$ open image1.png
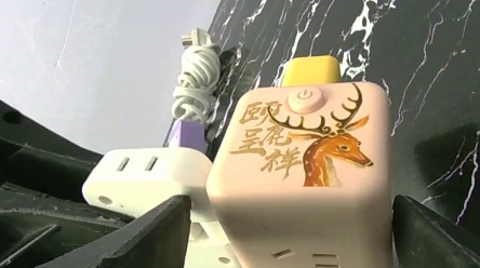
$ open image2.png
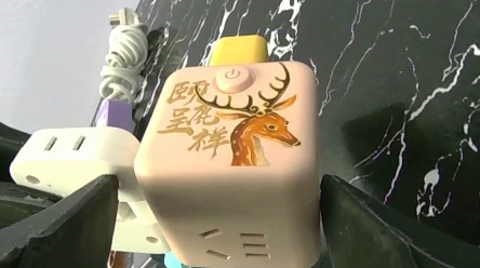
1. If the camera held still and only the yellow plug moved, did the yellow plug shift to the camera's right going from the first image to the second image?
No
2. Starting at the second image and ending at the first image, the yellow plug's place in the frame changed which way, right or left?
Right
